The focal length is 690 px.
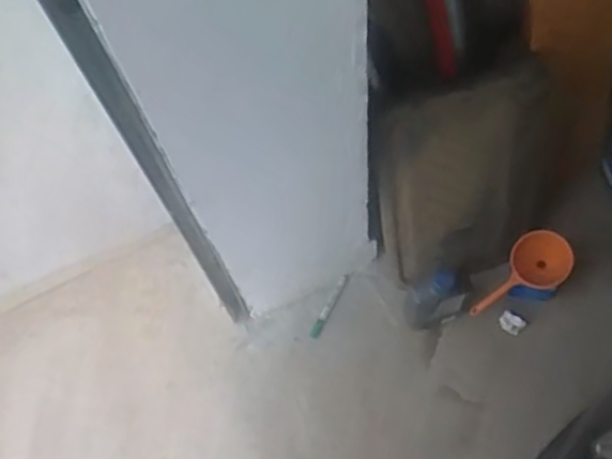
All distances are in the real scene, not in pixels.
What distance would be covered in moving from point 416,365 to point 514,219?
0.347 meters

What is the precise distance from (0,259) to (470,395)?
3.450ft

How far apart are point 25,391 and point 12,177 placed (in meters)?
0.480

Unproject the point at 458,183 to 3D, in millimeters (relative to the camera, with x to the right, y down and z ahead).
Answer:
(267, -80, 1200)

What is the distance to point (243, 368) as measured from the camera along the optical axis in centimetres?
138.8

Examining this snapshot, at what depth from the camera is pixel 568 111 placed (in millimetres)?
1165

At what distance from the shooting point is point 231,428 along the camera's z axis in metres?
1.336

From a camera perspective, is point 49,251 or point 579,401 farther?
point 49,251

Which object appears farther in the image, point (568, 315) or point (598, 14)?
point (568, 315)

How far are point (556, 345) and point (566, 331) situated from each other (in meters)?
0.033

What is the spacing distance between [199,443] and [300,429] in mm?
197

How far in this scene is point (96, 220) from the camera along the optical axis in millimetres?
1534

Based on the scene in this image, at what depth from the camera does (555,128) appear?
118.0cm

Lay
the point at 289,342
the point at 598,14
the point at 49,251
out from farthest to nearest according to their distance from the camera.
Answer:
the point at 49,251 → the point at 289,342 → the point at 598,14

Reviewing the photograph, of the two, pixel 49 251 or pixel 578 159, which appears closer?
pixel 578 159

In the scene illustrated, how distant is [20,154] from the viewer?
5.214 ft

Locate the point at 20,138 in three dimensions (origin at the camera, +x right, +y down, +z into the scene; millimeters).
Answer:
(-651, -208, 1592)

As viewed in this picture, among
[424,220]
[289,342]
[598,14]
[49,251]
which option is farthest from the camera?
[49,251]

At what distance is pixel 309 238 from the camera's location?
1.225m

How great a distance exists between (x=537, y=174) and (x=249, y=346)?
65.1 cm

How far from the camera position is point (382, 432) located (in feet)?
4.414

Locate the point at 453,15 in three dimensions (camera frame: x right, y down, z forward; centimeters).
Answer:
(24.2, -35.2, 112.8)

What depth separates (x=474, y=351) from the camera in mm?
1364
